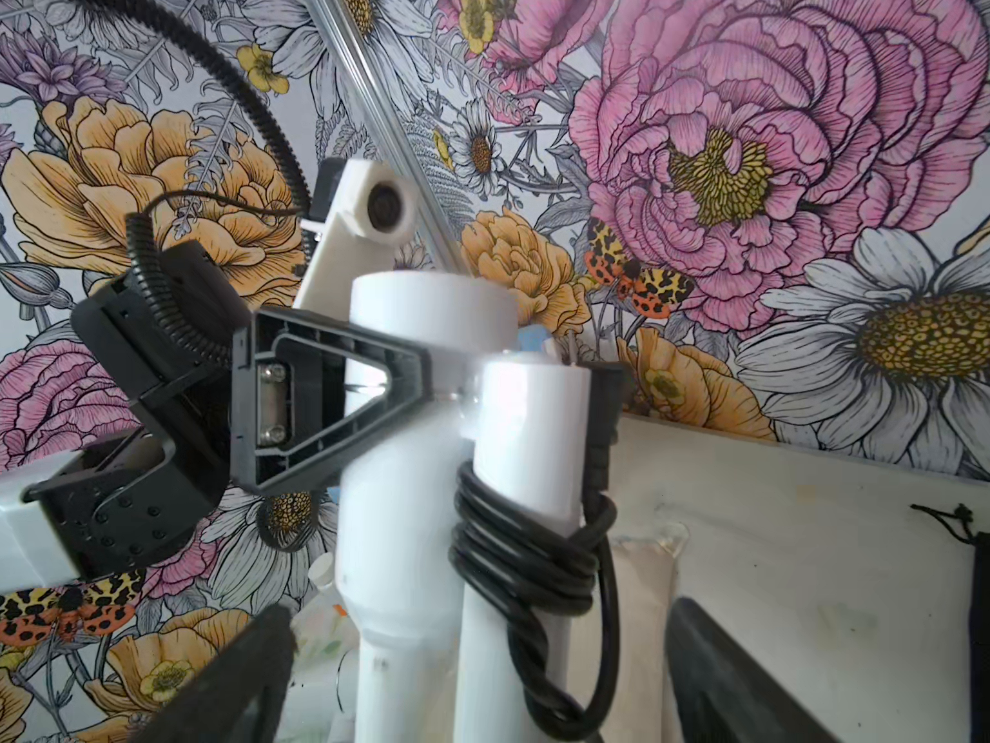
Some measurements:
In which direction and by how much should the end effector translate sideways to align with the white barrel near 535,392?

1.6cm right.

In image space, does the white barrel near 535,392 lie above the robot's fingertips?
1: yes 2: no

1

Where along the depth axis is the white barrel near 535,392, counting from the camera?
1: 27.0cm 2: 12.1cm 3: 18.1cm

2

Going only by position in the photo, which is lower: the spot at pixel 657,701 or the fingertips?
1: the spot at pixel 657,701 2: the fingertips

1

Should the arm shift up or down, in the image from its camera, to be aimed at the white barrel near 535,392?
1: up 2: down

1

